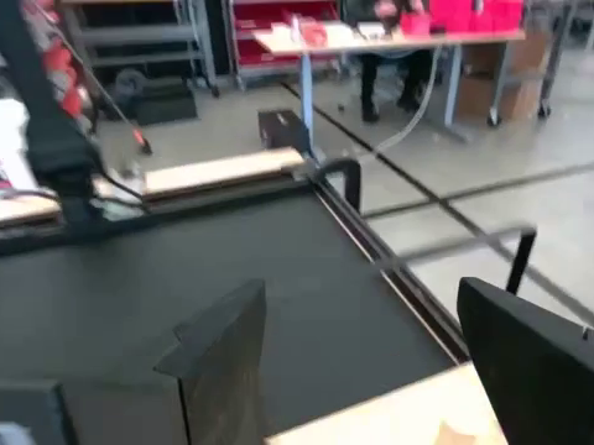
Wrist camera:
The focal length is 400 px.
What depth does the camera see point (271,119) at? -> 117.9 inches
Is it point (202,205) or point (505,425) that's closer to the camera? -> point (505,425)
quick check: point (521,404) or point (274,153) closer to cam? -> point (521,404)
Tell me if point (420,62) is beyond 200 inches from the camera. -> no
